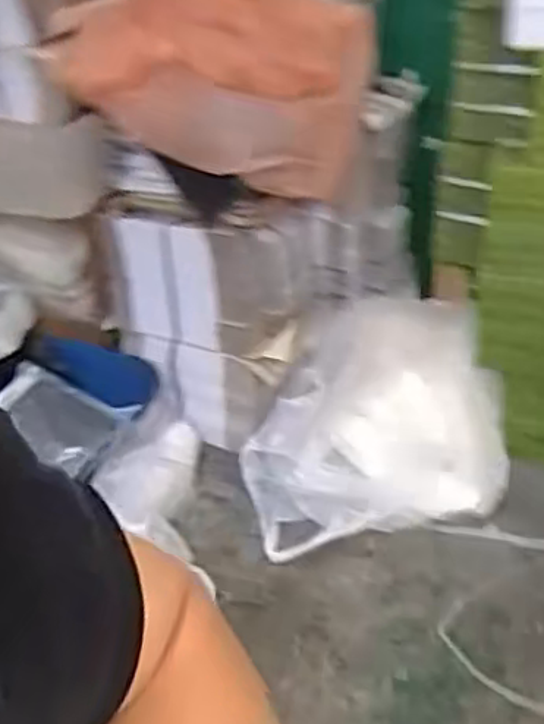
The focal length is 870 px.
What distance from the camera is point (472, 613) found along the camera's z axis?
1.632 meters

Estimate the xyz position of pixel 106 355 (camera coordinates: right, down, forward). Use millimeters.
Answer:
(-386, -18, 2045)

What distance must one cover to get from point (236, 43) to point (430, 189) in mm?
681

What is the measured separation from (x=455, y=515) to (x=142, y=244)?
0.875 metres

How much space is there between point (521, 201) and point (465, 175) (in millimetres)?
307

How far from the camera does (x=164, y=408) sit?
2030 mm

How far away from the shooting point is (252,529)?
1823 millimetres

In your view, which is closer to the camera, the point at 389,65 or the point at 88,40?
the point at 88,40

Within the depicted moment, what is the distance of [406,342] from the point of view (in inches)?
76.71

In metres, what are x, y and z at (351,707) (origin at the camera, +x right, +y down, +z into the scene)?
(0.130, 0.557, 1.442)

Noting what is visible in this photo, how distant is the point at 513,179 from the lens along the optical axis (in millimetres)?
1735

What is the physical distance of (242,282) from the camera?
1.789m

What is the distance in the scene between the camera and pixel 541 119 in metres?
1.665

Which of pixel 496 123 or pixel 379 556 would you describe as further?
pixel 496 123

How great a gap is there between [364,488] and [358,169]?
0.703 m

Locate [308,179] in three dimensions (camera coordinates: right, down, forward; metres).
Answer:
(0.076, -0.377, 1.769)

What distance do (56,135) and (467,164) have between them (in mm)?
942

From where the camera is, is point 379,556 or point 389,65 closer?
point 379,556

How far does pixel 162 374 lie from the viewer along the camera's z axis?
2.024 m

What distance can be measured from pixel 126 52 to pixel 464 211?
87.0cm

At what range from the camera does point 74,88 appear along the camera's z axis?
1.807 m
